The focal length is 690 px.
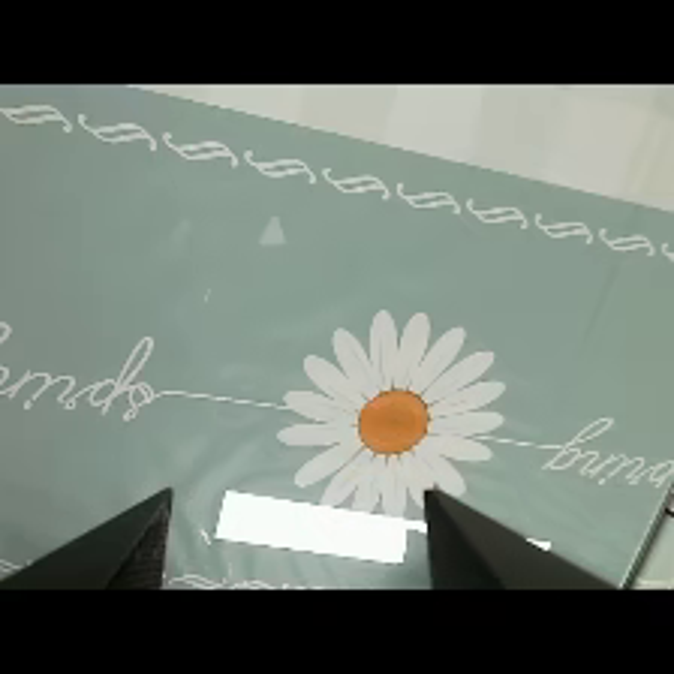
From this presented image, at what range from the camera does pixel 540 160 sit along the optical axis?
0.324m

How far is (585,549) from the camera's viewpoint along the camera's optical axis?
16.36 inches

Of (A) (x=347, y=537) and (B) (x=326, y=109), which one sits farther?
(A) (x=347, y=537)

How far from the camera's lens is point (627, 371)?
1.224 ft

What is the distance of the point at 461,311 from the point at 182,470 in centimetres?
16.6

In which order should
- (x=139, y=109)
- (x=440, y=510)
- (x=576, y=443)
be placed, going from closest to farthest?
(x=440, y=510) < (x=139, y=109) < (x=576, y=443)

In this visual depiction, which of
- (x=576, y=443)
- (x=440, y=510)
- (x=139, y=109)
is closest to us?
(x=440, y=510)

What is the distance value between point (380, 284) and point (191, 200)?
99 millimetres

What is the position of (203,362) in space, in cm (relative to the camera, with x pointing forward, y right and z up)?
(34.0, -4.4, 0.7)

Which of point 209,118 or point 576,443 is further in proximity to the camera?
point 576,443

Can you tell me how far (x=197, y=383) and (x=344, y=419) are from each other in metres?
0.079

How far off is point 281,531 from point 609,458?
0.625 feet

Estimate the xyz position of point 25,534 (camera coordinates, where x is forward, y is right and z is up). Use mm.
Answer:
(362, -140, -83)

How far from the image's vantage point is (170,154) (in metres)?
0.300

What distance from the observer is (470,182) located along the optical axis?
32.3 cm

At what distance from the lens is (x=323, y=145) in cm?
30.8

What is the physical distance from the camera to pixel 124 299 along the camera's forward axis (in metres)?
0.322

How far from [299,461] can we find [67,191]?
6.92 inches

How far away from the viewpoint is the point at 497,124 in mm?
315

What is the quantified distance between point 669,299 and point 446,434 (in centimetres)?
13.4

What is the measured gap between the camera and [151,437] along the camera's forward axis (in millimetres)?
351

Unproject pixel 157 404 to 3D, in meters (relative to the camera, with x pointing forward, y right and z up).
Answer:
(0.345, -0.067, -0.014)
